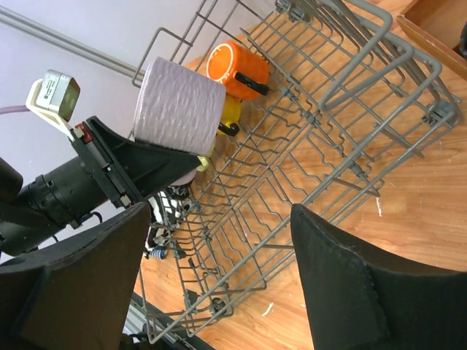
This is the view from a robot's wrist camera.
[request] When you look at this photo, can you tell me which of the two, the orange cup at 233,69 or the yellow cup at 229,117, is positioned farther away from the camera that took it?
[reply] yellow cup
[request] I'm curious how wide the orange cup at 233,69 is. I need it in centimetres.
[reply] 8.5
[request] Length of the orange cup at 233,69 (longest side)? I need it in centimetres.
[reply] 12.8
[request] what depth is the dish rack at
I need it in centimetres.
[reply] 42.4
